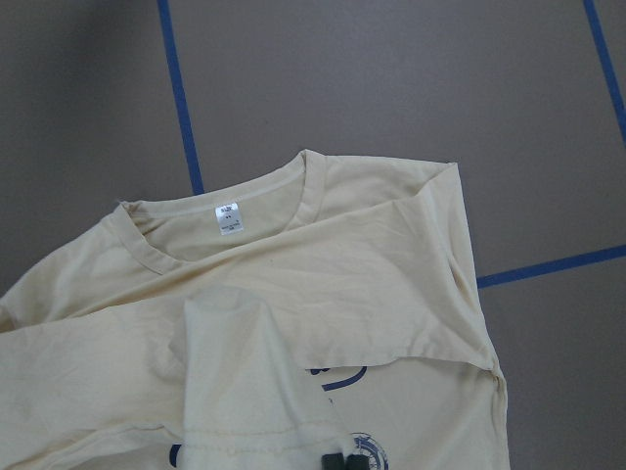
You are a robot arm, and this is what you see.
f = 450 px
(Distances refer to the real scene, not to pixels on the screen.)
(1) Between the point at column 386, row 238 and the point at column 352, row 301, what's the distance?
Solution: 6.4 centimeters.
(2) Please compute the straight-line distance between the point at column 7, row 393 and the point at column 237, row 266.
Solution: 22.2 centimeters.
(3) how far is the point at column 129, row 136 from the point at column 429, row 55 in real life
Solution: 29.0 centimeters.
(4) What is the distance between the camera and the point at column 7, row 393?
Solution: 38.6 centimeters.
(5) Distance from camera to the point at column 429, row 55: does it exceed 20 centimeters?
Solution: Yes.
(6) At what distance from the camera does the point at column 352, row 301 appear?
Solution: 40.5 centimeters.
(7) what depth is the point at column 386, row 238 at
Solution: 40.7 centimeters.
